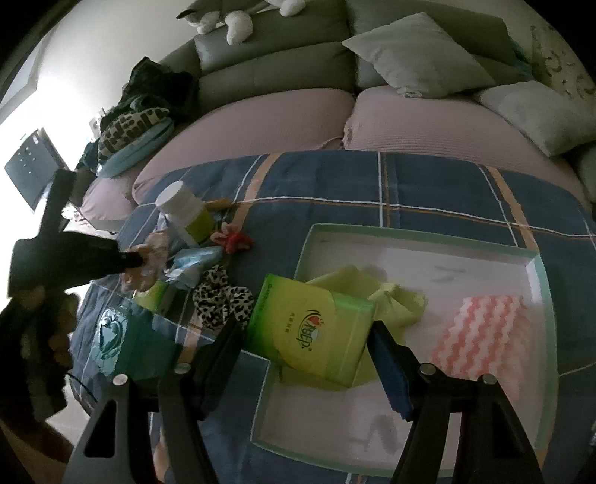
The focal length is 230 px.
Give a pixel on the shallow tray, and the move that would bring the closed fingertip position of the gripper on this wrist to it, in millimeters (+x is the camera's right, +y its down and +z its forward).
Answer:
(421, 238), offset (124, -62, 87)

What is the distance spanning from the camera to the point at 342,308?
0.351ft

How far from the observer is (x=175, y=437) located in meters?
0.04

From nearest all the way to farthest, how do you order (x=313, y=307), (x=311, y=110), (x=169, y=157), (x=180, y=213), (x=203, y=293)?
(x=313, y=307) < (x=203, y=293) < (x=180, y=213) < (x=311, y=110) < (x=169, y=157)

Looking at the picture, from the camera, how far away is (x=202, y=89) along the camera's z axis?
2.584ft

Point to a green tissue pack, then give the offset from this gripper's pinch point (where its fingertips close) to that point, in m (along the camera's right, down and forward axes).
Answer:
[311, 331], offset (0.003, -0.004, -0.025)

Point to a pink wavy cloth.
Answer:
[484, 335]

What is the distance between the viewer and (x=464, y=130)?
36.0 cm

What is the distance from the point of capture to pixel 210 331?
23.6 cm

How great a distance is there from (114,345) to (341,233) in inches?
10.69

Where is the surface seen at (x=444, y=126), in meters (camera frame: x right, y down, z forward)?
(0.328, -0.315, 0.382)

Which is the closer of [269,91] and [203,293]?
[203,293]

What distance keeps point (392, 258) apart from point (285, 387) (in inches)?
6.69

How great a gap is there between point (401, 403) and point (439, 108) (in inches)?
26.28

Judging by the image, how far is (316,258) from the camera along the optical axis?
0.25 metres

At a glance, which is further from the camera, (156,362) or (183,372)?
(156,362)

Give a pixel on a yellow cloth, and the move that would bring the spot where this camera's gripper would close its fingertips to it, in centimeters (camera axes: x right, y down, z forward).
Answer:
(376, 294), offset (6.9, -0.7, 7.5)

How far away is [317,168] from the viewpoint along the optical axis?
34.9cm

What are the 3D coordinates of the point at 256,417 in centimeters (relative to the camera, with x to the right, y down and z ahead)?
(-3.7, 12.7, 15.4)

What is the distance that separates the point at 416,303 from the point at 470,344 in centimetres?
6.9

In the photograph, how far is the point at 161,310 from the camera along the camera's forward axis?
0.26 metres
